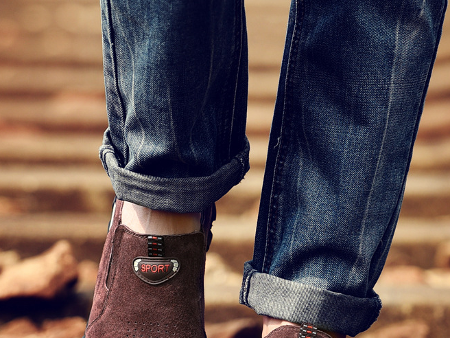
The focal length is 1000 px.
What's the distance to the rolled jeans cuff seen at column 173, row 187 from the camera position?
About 848mm.
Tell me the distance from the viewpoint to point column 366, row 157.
About 869mm.
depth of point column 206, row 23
About 810mm.
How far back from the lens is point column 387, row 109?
About 859mm.
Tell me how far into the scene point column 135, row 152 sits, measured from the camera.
About 839mm.
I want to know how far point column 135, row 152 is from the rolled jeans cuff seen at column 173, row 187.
About 43mm.
